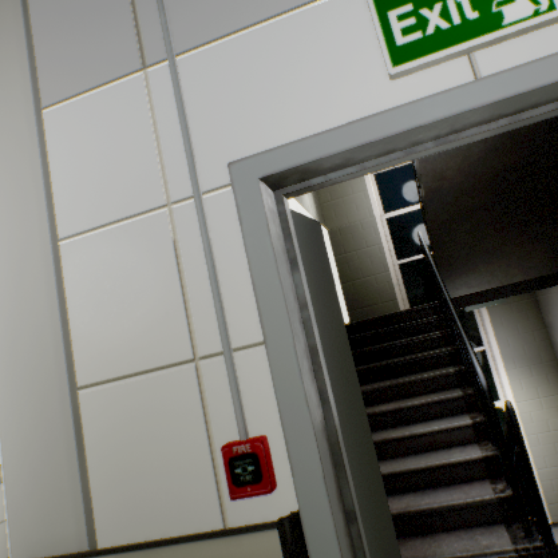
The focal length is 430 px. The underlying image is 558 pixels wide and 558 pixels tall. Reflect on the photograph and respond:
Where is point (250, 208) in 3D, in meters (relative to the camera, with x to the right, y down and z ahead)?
(-0.08, -0.22, 1.30)

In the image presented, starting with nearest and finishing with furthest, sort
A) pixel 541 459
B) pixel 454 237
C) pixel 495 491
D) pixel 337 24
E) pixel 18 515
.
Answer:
pixel 337 24 → pixel 18 515 → pixel 495 491 → pixel 454 237 → pixel 541 459

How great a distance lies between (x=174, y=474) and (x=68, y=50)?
1506mm

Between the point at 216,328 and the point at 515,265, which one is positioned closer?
the point at 216,328

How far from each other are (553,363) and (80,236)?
699cm

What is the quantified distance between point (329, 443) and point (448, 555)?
1.92 m

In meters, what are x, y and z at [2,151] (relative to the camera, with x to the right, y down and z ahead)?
(-0.98, -0.46, 1.62)

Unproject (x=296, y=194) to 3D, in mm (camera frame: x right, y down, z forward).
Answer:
(65, -288, 1443)

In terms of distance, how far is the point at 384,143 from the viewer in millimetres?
1230

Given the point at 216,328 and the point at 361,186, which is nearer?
the point at 216,328

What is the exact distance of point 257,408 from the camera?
126 cm

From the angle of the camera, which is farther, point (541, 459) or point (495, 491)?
point (541, 459)

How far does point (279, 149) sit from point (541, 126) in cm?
298

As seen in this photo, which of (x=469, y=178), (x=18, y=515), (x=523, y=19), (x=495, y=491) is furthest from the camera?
(x=469, y=178)

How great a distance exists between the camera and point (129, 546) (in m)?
1.29

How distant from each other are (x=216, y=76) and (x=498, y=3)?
0.87 meters

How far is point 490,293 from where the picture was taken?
5.21 metres

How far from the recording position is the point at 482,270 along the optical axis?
15.4ft

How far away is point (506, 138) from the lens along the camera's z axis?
3.31 meters

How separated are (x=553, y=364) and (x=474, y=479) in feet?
14.0

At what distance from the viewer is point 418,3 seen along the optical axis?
3.86 ft

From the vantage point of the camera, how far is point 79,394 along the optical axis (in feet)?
4.76

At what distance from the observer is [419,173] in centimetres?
369
